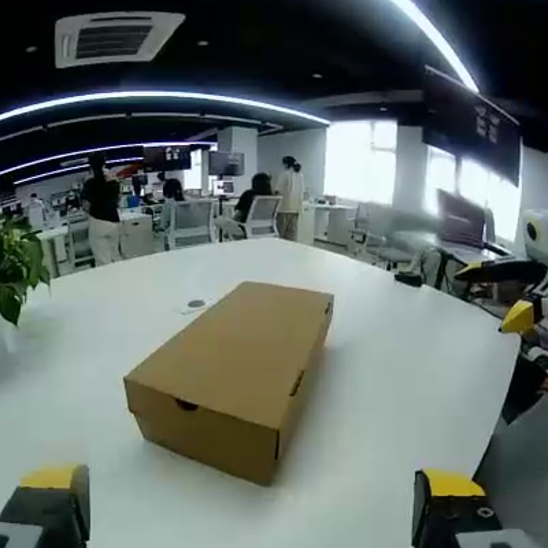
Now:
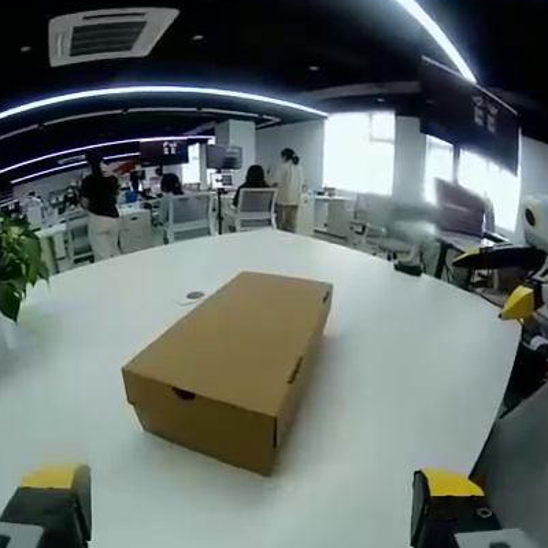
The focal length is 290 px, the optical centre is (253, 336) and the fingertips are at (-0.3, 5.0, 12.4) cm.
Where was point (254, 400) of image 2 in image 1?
[255, 412]
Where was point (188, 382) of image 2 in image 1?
[190, 394]
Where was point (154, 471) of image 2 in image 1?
[153, 478]
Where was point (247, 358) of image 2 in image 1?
[250, 369]
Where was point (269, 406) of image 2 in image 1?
[270, 418]
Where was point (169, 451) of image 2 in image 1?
[169, 459]
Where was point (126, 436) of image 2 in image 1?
[127, 442]
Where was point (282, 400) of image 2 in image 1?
[284, 413]
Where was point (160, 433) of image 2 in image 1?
[162, 442]
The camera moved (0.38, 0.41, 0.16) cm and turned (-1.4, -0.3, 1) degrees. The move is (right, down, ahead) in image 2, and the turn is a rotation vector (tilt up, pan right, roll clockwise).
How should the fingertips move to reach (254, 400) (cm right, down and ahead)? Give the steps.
Match in image 1: (255, 412)
Lens distortion: small
Corrected for the turn = (255, 412) rotated by (1.4, 0.3, -1) degrees = (258, 404)
Parallax in x = 258 - 254 = 4 px, too small to triangulate
Depth by eye: about 22.3 cm
Right of the camera = (x - centre x) * depth / focal length = (254 - 253) * 22.3 / 290 = 0.1 cm
Down from the camera = (y - centre y) * depth / focal length = (400 - 336) * 22.3 / 290 = 4.9 cm
From the fingertips = (right, down, depth) - fingertips = (0.1, 4.9, 22.3) - (-0.3, 5.0, 12.4) = (0.4, -0.1, 9.9) cm
Between the fingers? no
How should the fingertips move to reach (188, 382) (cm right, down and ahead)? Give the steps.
Match in image 1: (190, 394)
Lens distortion: small
Corrected for the turn = (190, 394) rotated by (1.4, 0.3, -1) degrees = (193, 388)
Parallax in y = 388 - 382 = 6 px, too small to triangulate
Depth by eye: about 23.9 cm
Right of the camera: about -5.5 cm
Down from the camera: about 3.9 cm
From the fingertips = (right, down, depth) - fingertips = (-5.5, 3.9, 23.9) - (-0.3, 5.0, 12.4) = (-5.2, -1.1, 11.5) cm
Between the fingers? no
